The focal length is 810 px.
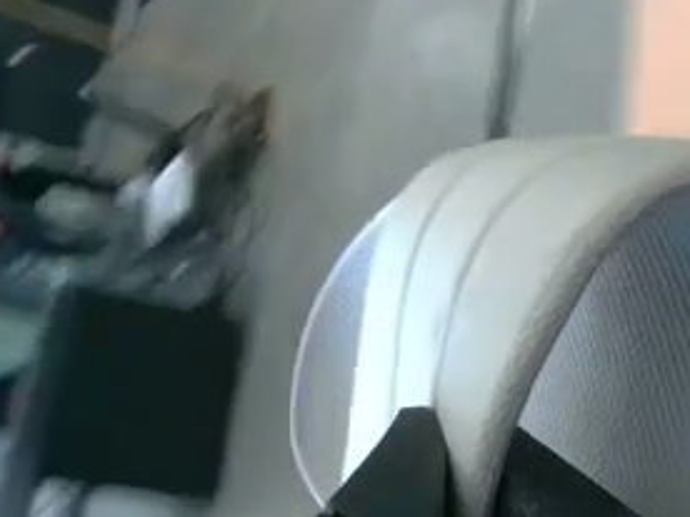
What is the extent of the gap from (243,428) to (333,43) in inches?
50.23

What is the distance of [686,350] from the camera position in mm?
136

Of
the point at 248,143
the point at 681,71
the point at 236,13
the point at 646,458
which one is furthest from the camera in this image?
the point at 236,13

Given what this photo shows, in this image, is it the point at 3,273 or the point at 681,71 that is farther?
the point at 3,273

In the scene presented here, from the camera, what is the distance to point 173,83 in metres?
3.329

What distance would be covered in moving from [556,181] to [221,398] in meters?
2.520

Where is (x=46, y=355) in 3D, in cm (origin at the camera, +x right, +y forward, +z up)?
(-87.6, 239.6, -28.9)

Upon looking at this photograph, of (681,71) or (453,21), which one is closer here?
(681,71)

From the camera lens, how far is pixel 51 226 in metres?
2.907

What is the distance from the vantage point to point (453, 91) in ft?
6.824

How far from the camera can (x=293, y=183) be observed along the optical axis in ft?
8.738

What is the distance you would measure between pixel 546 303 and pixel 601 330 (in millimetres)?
57

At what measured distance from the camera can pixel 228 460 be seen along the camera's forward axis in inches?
98.62

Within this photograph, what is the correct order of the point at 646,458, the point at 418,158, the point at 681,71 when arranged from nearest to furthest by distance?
the point at 646,458, the point at 681,71, the point at 418,158

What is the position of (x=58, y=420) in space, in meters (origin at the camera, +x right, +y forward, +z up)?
(-0.822, 2.334, -0.470)

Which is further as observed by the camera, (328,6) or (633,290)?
(328,6)

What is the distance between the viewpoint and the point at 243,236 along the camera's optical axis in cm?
285.7

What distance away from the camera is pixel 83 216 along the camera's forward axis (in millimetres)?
3055

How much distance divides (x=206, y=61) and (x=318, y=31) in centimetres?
97.6

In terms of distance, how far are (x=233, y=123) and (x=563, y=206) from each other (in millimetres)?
3007

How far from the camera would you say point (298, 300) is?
7.956 feet

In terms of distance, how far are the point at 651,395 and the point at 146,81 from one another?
3392 millimetres

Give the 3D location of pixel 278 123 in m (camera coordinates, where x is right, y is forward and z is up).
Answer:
(-0.229, 2.877, 0.468)
